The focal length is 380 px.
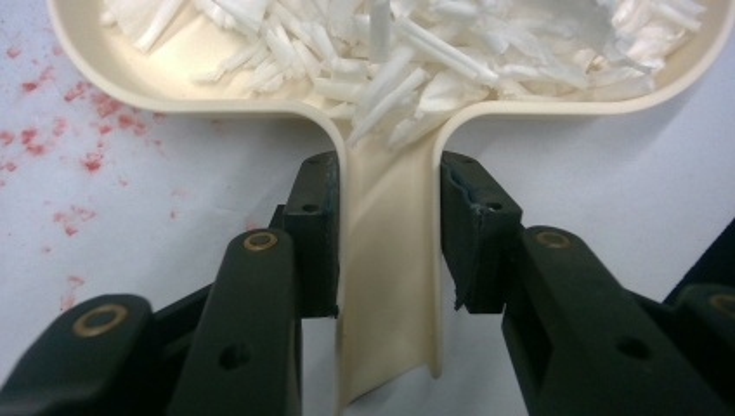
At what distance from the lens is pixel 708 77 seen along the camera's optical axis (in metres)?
0.110

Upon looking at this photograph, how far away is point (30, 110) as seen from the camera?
115 mm

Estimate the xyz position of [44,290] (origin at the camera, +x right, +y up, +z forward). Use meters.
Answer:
(-0.100, -0.025, 0.115)

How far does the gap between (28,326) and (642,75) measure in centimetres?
19.1

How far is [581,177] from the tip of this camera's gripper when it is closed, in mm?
59

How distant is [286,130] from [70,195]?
0.071 metres

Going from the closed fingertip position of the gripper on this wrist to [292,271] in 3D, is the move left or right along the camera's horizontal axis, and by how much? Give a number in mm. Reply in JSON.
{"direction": "left", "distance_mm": 17}

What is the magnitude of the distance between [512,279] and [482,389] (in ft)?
0.186

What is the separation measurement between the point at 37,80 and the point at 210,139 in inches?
2.24

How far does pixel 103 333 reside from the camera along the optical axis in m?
0.049

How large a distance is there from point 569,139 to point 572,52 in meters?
0.024

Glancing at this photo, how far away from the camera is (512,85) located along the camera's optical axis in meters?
0.101

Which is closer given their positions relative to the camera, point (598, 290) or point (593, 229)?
point (598, 290)

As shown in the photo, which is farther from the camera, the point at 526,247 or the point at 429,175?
the point at 429,175

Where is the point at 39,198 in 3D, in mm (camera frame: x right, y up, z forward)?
(-101, 3, 115)

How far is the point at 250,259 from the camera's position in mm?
63

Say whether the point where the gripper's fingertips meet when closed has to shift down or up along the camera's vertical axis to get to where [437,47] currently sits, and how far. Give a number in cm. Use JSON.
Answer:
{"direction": "up", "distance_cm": 3.7}

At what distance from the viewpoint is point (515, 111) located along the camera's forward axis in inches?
3.73

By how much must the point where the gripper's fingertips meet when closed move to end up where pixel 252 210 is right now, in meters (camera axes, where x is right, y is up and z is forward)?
(-0.040, -0.005, 0.007)

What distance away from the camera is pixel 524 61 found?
0.100m

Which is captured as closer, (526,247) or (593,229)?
(526,247)

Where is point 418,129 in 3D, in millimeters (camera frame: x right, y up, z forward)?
(14, 21, 102)

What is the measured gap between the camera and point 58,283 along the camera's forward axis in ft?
0.378

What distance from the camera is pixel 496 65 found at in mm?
101

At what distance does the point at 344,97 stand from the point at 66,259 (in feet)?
0.323
